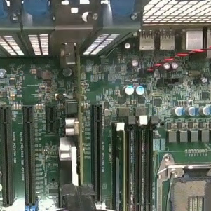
measured distance the bare CPU socket at <196, 197> to the surface at <40, 73>:
0.188 m
measured distance the surface at <150, 152> to the surface at <202, 102>:
0.068 m
measured distance the surface at <137, 166> to the surface at <33, 138>:
0.099 m
measured distance the surface at <51, 49> to the surface at <114, 71>:
0.073 m
the surface at <114, 71> camera distance:
0.257 m
